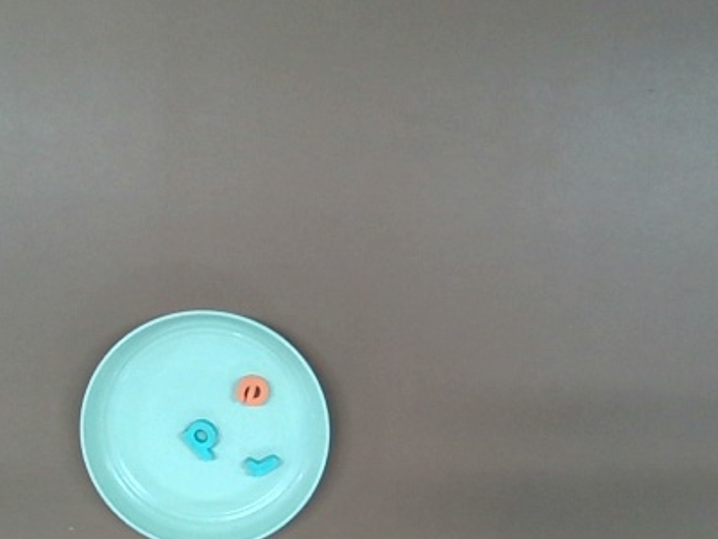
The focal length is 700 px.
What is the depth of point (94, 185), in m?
0.54
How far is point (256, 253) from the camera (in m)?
0.55
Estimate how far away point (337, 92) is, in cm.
53.0
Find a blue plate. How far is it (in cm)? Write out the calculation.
Location: (205, 462)
Edges: (81, 430), (328, 430)
Size in pixels = 328 − 81 = 247 px
Actual size ≈ 19.8 cm
Depth = focal length × actual size ÷ size in pixels = 700 × 19.8 ÷ 247 = 56.1 cm
